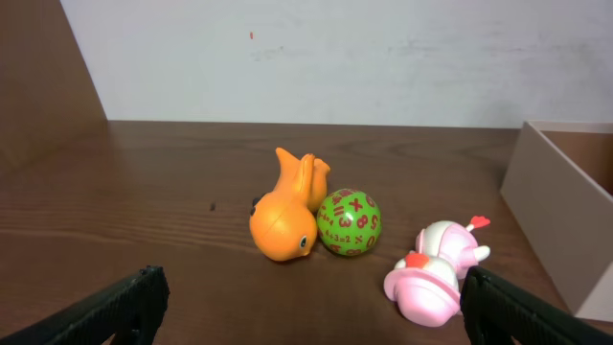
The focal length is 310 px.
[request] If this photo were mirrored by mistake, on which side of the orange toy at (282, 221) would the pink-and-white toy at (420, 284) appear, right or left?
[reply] left
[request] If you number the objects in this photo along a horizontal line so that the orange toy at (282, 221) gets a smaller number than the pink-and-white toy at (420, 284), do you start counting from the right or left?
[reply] left
